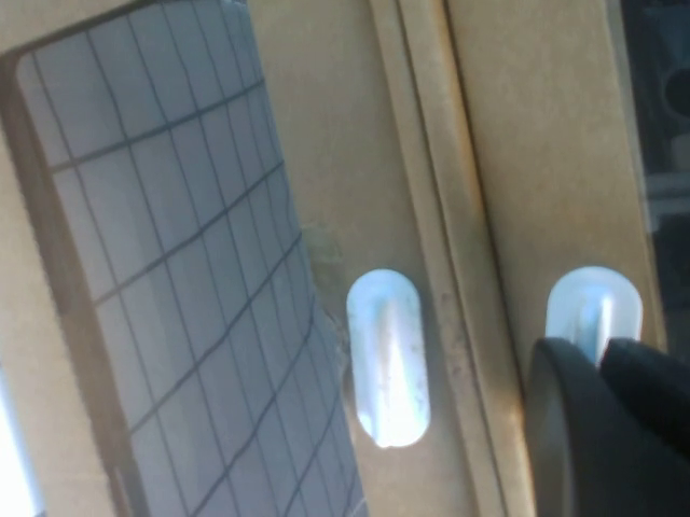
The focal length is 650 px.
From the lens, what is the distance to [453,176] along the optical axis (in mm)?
125

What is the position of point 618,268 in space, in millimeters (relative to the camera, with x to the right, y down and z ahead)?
(51, 1, 119)

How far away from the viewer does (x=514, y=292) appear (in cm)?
12.9

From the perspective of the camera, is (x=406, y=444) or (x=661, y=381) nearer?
(x=661, y=381)

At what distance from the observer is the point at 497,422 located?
135 mm

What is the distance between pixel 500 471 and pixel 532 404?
0.03m

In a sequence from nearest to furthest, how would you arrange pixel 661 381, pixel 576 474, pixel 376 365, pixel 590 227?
pixel 576 474 → pixel 661 381 → pixel 590 227 → pixel 376 365

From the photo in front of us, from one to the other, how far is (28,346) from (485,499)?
0.12m

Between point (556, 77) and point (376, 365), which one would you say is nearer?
point (556, 77)

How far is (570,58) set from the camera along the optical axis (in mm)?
114

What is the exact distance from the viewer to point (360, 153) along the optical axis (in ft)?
0.44

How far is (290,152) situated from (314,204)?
12 mm

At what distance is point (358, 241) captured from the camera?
14.0cm

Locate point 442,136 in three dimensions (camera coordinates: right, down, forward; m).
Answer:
(0.020, -0.025, 0.124)

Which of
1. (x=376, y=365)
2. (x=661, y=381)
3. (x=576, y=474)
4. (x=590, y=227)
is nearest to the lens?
(x=576, y=474)

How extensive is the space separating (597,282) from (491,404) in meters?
0.03

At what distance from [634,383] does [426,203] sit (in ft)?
0.17

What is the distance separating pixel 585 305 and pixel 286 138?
0.227ft

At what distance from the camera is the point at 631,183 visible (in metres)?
0.12

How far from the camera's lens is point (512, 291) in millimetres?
129

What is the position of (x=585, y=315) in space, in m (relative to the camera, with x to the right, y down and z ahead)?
(0.045, 0.009, 0.118)

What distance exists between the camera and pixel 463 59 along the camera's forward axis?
122 mm

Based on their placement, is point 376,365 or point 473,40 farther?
point 376,365
